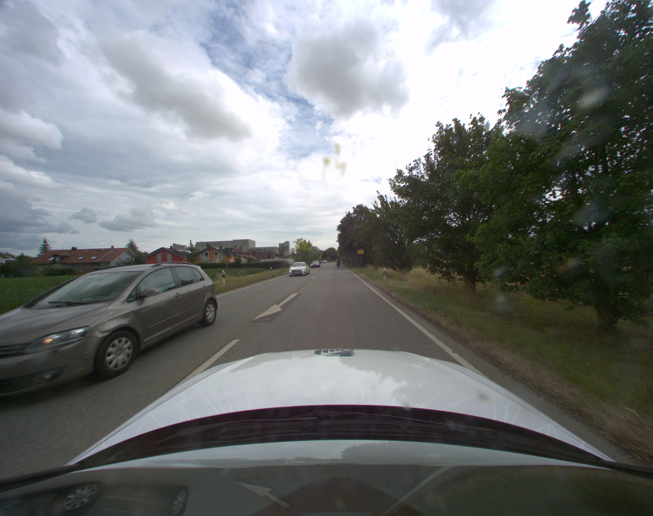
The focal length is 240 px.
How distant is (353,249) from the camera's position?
140 feet

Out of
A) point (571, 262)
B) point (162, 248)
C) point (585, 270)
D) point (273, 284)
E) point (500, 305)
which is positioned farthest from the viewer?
point (162, 248)

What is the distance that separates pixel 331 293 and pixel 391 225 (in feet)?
29.7

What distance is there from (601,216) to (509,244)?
66.1 inches

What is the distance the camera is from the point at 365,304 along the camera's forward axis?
8.12 m

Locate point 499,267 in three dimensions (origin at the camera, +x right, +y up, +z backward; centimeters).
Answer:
(388, -26, -561)

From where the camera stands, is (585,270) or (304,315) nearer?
(585,270)

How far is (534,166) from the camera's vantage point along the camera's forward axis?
427 centimetres

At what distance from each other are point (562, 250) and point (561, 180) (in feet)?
5.80

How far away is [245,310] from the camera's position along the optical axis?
303 inches

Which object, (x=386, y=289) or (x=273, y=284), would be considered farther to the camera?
(x=273, y=284)

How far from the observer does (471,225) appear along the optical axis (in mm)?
7617

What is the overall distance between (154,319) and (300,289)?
8.39 meters

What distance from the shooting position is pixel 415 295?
29.4ft

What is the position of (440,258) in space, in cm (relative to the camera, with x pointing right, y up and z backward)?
(428, -8, -954)

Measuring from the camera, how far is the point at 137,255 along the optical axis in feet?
220

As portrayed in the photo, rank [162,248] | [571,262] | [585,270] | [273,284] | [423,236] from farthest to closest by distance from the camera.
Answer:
1. [162,248]
2. [273,284]
3. [423,236]
4. [585,270]
5. [571,262]

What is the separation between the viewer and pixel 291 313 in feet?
22.5

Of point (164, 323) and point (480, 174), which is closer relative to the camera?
point (164, 323)

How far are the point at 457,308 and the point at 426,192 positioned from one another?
3954 millimetres

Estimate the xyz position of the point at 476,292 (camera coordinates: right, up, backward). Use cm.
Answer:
(501, -124, -841)

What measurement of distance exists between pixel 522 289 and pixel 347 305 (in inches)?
182

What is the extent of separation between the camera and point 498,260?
18.1ft
